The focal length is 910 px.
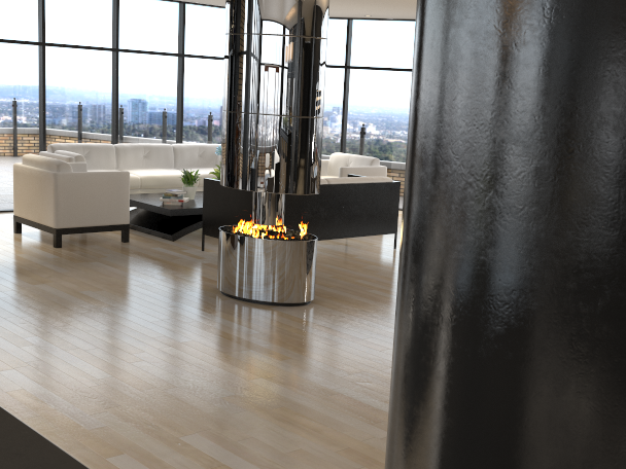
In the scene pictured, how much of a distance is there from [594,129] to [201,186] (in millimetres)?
10265

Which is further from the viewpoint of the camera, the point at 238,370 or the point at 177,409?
the point at 238,370

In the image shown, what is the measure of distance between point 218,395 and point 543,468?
3.17 metres

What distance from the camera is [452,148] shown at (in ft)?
6.87

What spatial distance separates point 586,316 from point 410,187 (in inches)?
20.7

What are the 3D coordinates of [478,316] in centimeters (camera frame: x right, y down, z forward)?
(39, 19, 210)

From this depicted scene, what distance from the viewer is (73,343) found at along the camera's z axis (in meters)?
5.93

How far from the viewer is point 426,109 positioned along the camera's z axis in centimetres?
215

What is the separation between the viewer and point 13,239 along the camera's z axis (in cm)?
950

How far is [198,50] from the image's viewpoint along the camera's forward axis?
12750mm

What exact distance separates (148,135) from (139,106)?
0.41m

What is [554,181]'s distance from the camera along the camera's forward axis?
1992 mm

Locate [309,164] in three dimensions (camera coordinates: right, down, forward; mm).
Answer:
(-25, -540, 7022)

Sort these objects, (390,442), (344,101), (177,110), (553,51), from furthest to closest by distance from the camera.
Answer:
(344,101) > (177,110) > (390,442) > (553,51)

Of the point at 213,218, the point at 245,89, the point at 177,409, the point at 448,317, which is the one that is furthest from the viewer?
the point at 213,218

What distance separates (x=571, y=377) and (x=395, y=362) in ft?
1.53

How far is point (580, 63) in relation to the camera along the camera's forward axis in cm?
194

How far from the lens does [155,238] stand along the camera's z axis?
393 inches

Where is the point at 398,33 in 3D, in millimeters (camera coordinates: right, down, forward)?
(1239, -2887, 13121)

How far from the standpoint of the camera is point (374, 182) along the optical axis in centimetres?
974

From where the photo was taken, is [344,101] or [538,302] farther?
[344,101]

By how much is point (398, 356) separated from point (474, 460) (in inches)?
12.7

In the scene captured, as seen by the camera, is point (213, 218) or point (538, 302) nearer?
point (538, 302)
